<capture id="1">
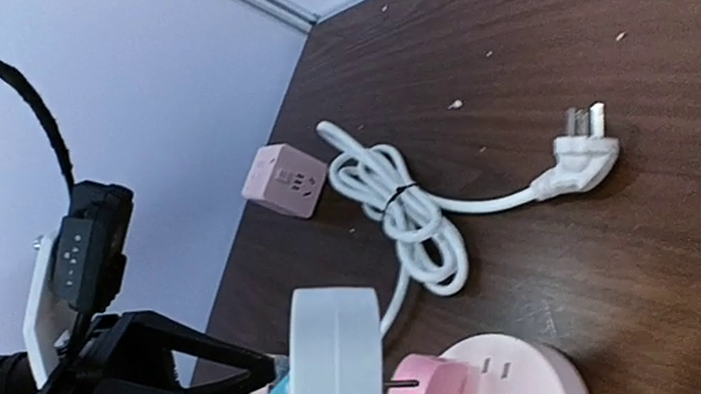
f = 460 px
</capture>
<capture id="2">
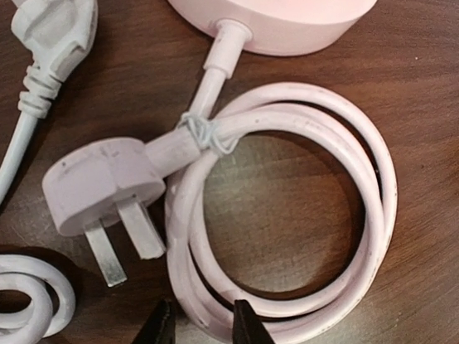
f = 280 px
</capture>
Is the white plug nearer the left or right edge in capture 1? right
